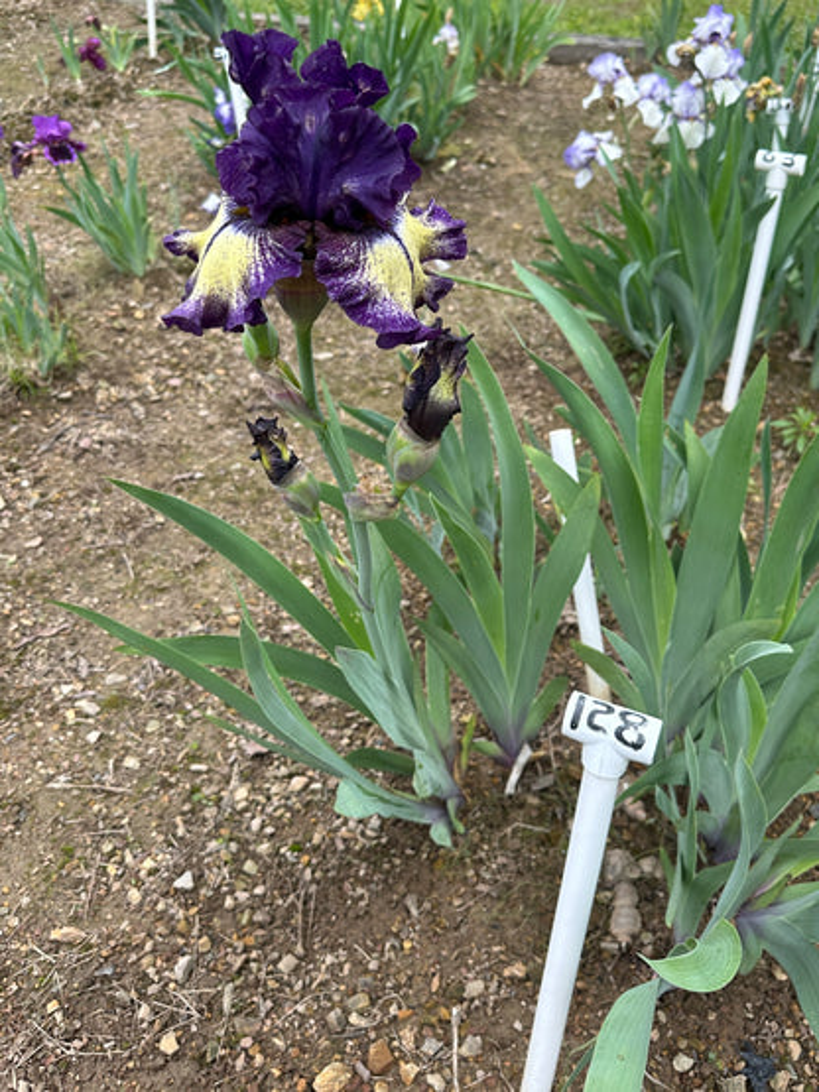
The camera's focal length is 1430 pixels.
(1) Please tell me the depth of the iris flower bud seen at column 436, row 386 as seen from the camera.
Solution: 0.789 meters
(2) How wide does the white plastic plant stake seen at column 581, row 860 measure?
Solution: 0.020 meters
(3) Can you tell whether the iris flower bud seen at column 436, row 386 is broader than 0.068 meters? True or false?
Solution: false
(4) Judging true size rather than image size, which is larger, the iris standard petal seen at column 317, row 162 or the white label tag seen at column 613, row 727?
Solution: the iris standard petal
